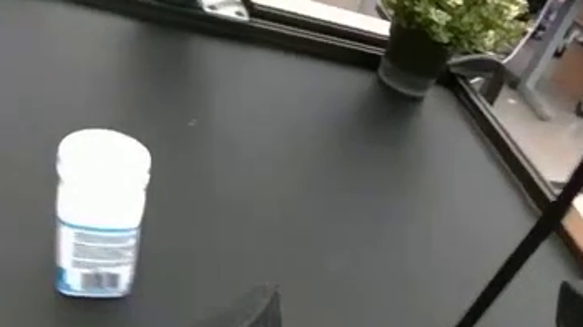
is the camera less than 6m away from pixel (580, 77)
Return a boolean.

True

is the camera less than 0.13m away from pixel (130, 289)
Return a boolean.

False

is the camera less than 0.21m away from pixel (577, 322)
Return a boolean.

True

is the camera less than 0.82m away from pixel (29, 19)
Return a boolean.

True

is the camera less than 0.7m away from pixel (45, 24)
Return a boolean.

True

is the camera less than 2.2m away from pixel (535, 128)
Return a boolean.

False

